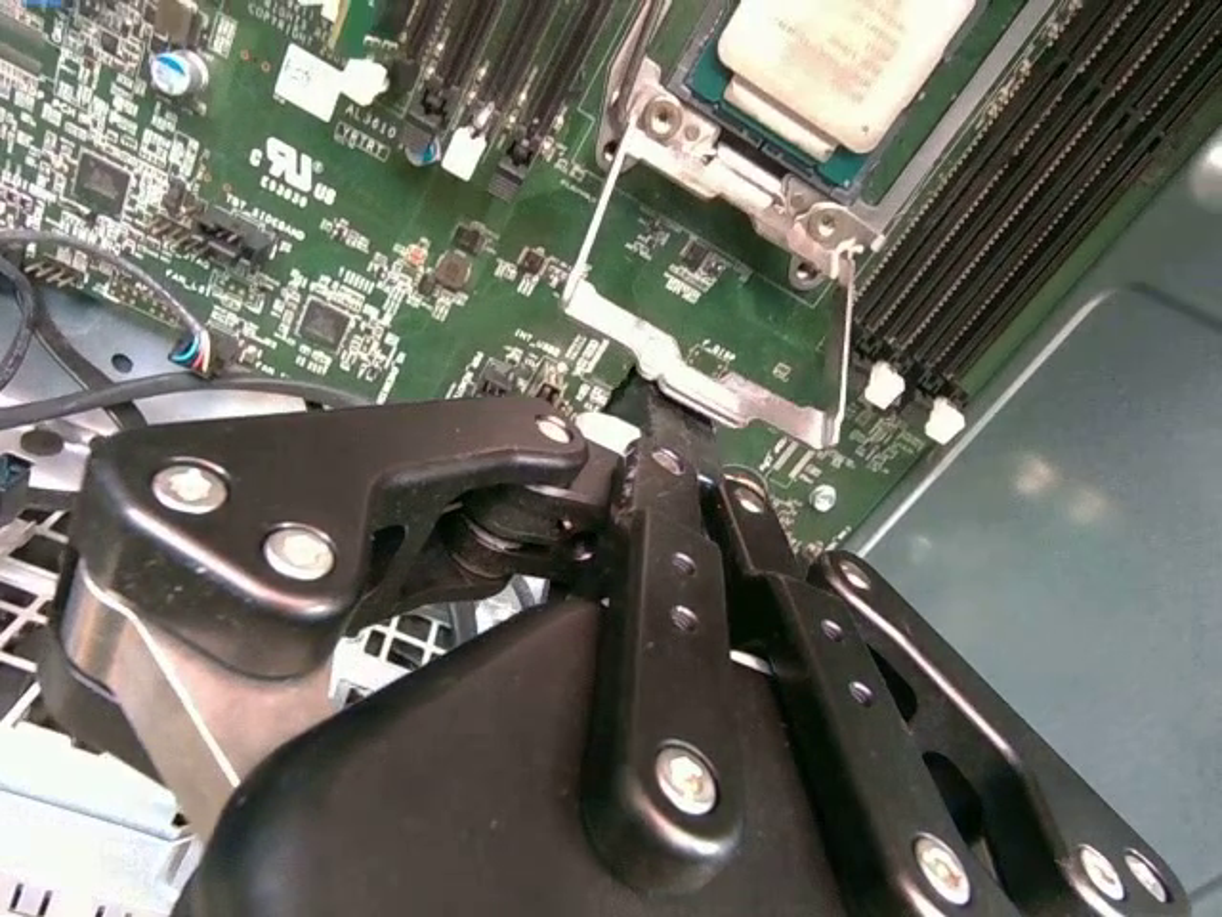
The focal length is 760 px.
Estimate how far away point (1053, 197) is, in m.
0.179
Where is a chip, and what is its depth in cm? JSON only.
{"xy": [325, 325], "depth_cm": 19.6}
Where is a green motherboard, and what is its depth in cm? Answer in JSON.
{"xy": [384, 277], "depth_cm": 19.0}
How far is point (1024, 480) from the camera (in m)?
0.184
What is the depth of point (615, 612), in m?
0.083
